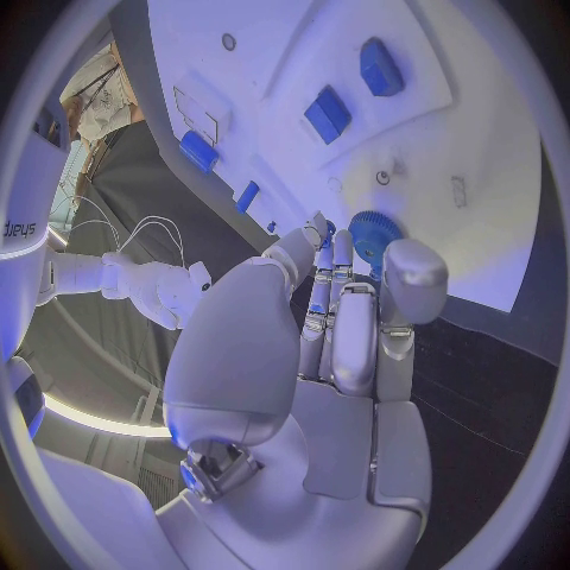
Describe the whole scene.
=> A grey robotic hand with jointed fingers reaches toward a white tabletop holding several blue pieces, including blocks and a round ridged one. Another white robot arm is on the left, near a dark curtain and a curved strip of light. The view is wide and rounded, with a pale ring around the edge.
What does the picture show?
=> A fisheye view of a grey robotic hand reaching over a white table with blue parts on it.
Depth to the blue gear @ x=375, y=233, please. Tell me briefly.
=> It's 12.2 centimeters away.
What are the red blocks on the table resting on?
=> The blocks are blue, on a white surface.
